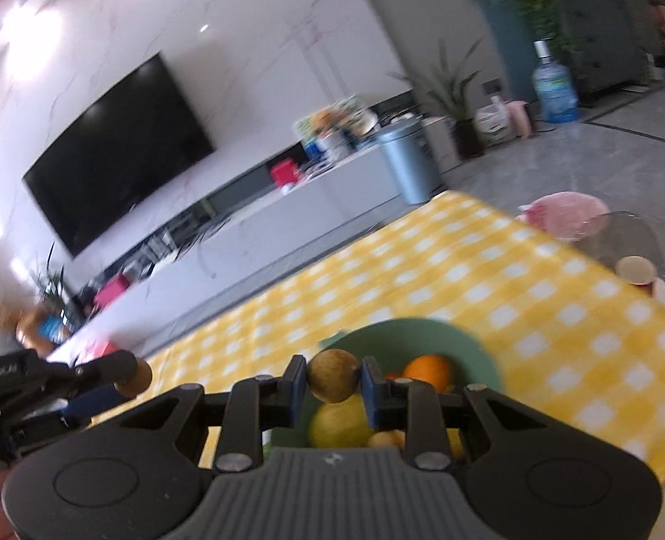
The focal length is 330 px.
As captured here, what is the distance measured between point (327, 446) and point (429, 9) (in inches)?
92.16

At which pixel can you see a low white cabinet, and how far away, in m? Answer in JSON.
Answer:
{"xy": [294, 206], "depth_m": 1.760}

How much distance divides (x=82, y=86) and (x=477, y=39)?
2.529 meters

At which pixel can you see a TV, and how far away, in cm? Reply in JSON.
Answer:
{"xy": [114, 161], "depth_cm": 158.6}

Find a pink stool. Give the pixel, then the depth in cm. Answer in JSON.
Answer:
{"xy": [565, 213], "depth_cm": 73.2}

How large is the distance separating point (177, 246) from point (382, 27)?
1.821m

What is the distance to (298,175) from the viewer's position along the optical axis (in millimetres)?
1839

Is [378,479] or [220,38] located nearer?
[378,479]

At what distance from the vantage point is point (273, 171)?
184.8 centimetres

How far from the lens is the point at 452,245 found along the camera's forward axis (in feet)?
1.659

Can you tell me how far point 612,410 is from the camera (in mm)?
196

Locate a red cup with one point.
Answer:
(636, 272)

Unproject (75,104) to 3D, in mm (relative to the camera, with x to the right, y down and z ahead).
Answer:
(-1562, -1032, 1428)

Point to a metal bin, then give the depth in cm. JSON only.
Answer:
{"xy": [409, 165], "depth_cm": 154.8}

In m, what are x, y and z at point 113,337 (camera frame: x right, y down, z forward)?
(-1.429, 0.429, 1.847)

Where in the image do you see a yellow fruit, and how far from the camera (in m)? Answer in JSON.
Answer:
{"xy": [339, 425], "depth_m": 0.267}

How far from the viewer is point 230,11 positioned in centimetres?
144.7

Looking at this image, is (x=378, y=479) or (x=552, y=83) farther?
(x=552, y=83)

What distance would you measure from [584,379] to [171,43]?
2180 millimetres

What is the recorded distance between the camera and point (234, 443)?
0.062 meters

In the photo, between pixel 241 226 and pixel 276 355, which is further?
pixel 241 226

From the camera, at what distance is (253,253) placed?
71.52 inches

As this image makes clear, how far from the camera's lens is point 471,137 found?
180.2cm
